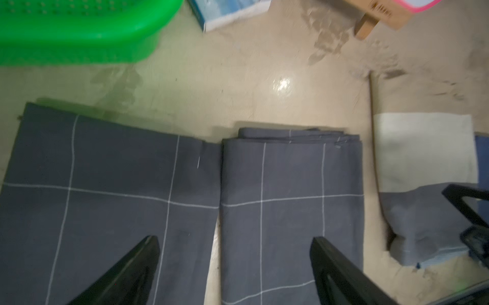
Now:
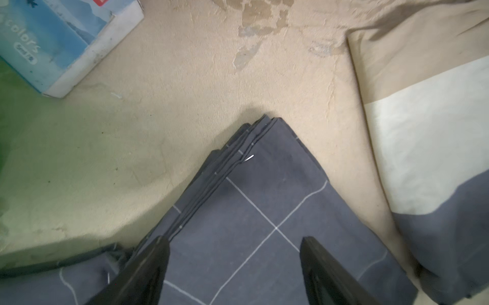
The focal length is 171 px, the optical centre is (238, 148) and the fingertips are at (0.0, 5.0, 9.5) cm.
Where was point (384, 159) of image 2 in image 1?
[380, 151]
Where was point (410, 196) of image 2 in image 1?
[393, 180]
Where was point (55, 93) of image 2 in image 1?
[208, 26]
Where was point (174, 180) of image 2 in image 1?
[255, 114]
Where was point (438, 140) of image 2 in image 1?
[412, 151]
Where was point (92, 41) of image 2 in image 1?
[243, 8]
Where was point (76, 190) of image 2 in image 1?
[191, 93]
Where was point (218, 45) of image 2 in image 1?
[302, 46]
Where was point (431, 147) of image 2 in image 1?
[407, 153]
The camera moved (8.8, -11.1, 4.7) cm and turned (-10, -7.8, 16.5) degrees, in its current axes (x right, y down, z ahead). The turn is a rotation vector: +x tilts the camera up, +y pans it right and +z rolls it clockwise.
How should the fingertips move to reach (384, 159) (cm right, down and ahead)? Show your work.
Same point in image 1: (380, 151)
Lens distortion: small
Without the rotation = (380, 151) rotated by (10, 7.8, -16.5) degrees = (420, 68)
Shift in y = 68 − 159 = -91 px
Pixels from centre = 68 − 148 = -80 px
Depth = (focal length × move down − pixels from centre × move ahead) / shift = (171 × (-11.1) − (-80) × 4.7) / (-91) = (-1898.1 − (-376)) / (-91) = -1522.1 / (-91) = 16.7 cm
Right of the camera = (x − centre x) × depth / focal length = (384 − 238) × 16.7 / 171 = 14.3 cm
Down from the camera = (y − centre y) × depth / focal length = (159 − 148) × 16.7 / 171 = 1.1 cm
Offset = (right, down, depth) − fingertips = (14.3, 1.1, 16.7) − (0.0, 5.0, 9.5) = (14.3, -3.9, 7.2) cm
Between the fingers? no
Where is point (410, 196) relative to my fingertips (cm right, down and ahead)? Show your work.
Same point in image 1: (393, 180)
Lens distortion: small
Without the rotation = (393, 180) rotated by (10, 7.8, -16.5) degrees = (441, 97)
Shift in y = 97 − 196 = -99 px
Pixels from centre = 97 − 148 = -51 px
Depth = (focal length × move down − pixels from centre × move ahead) / shift = (171 × (-11.1) − (-51) × 4.7) / (-99) = (-1898.1 − (-239.7)) / (-99) = -1658.4 / (-99) = 16.8 cm
Right of the camera ≈ 17.0 cm
Down from the camera ≈ 4.4 cm
Offset = (right, down, depth) − fingertips = (17.0, 4.4, 16.8) − (0.0, 5.0, 9.5) = (17.0, -0.6, 7.3) cm
Between the fingers? no
